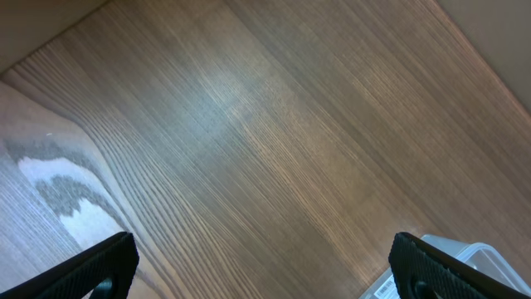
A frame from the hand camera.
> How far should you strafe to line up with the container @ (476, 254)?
0.247 m to the right
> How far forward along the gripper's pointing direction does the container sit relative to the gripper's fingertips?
0.157 m
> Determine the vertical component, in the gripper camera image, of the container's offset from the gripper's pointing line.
0.175 m down
